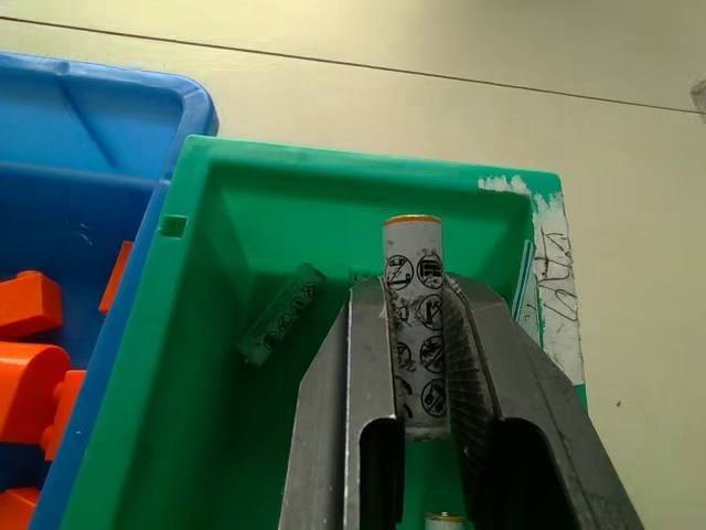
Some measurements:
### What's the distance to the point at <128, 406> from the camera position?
Roughly 4.0 inches

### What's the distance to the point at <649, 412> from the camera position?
Roughly 7.1 inches

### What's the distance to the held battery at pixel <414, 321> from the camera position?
Roughly 3.5 inches

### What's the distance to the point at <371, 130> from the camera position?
Roughly 9.8 inches

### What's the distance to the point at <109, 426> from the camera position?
Roughly 3.9 inches

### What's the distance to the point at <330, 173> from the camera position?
Roughly 5.2 inches

